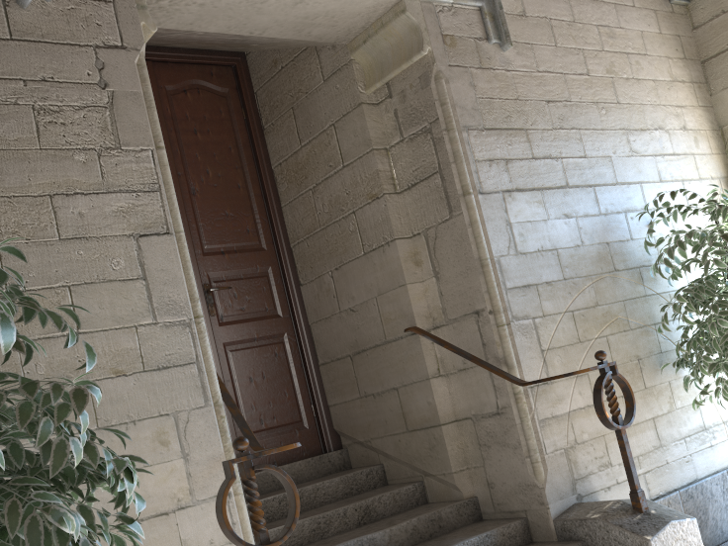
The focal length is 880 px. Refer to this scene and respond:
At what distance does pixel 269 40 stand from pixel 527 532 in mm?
2302

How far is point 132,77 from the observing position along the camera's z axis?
9.08 ft

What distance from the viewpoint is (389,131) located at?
12.7ft

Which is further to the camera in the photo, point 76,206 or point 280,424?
point 280,424

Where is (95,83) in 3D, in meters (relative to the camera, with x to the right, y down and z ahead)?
(-0.81, -0.57, 2.68)

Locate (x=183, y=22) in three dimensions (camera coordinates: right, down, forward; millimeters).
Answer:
(-676, -934, 3350)

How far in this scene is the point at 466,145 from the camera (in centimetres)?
361

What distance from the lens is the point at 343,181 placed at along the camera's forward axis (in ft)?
13.2

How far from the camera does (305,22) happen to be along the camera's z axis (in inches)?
142

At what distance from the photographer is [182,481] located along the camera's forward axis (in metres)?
2.50

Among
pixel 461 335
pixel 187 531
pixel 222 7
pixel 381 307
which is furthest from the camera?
pixel 381 307

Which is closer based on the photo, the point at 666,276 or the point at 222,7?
the point at 222,7

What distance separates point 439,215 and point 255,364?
1160 mm

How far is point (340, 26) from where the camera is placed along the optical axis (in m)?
3.72

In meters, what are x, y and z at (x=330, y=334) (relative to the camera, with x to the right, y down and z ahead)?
(-0.16, 0.30, 4.21)

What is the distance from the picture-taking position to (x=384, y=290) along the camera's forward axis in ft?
12.7

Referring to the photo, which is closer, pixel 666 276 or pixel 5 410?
pixel 5 410

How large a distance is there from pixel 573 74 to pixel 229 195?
5.64 ft

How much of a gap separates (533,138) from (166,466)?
7.29 feet

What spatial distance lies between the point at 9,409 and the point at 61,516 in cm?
42

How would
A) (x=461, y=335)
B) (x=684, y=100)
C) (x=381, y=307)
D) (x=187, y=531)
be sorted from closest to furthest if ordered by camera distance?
(x=187, y=531)
(x=461, y=335)
(x=381, y=307)
(x=684, y=100)

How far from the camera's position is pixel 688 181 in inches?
179

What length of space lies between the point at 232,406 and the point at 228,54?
2.27 meters
